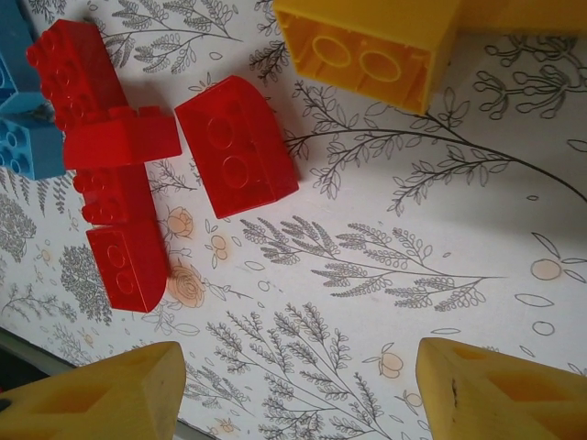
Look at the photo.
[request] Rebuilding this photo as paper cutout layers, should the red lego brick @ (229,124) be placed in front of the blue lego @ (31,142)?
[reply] yes
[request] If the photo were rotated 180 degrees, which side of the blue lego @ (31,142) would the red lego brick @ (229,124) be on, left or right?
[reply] left
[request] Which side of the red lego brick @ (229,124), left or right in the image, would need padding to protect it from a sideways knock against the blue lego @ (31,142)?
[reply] left
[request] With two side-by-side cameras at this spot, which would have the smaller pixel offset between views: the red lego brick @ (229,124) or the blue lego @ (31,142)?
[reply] the blue lego
